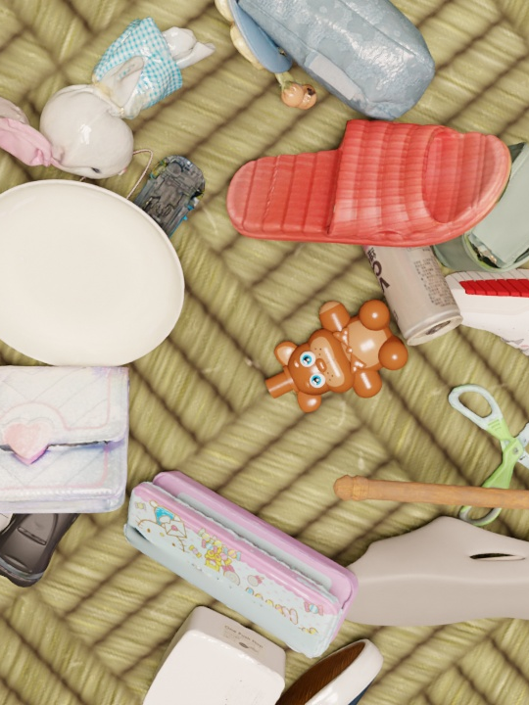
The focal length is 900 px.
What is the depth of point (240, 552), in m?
0.76
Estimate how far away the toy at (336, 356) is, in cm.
80.3
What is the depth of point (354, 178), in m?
0.70
